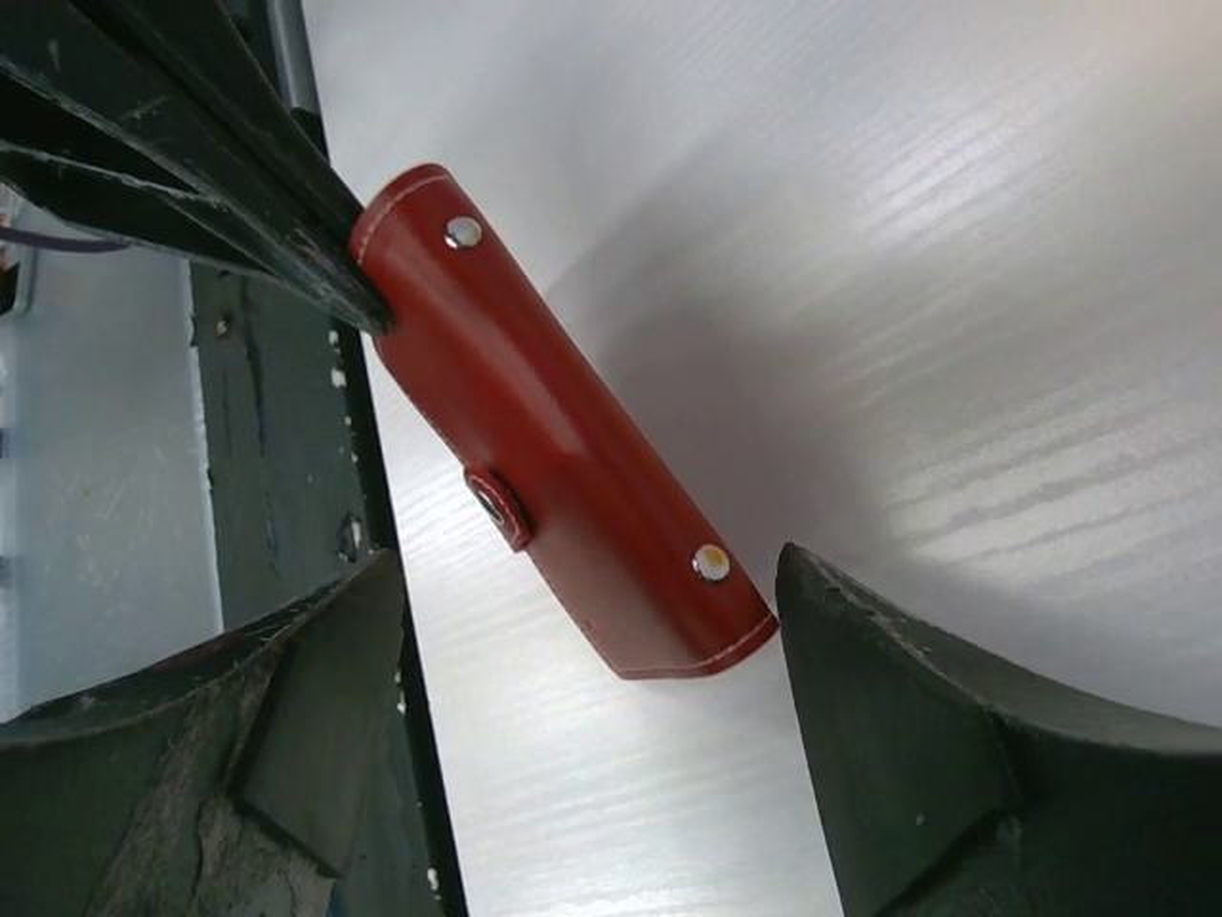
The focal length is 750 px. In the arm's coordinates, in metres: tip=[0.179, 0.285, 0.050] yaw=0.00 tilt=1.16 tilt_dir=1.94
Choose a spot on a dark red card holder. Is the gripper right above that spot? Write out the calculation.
Dark red card holder: pixel (566, 476)
Going straight down, the gripper lands at: (592, 566)
Gap right in the picture ≈ 0.007 m, ignoring height (the point only appears left of the landing spot because of the viewpoint)
Gap up in the picture ≈ 0.016 m
Picture right, in the arm's axes = (cos(yaw), sin(yaw)) = (cos(0.00), sin(0.00)) = (1.000, 0.000)
Picture up, in the arm's axes = (-sin(yaw), cos(yaw)) = (0.000, 1.000)
Move = gap right × picture right + gap up × picture up = 0.007 × (1.000, 0.000) + 0.016 × (0.000, 1.000) = (0.007, 0.016) m
New position = tip + move = (0.179, 0.285) + (0.007, 0.016) = (0.186, 0.301) m
Distance to move = √(0.007² + 0.016²) = 0.017 m
Lined up (within 0.02 m)? 0.017 < 0.02, so yes
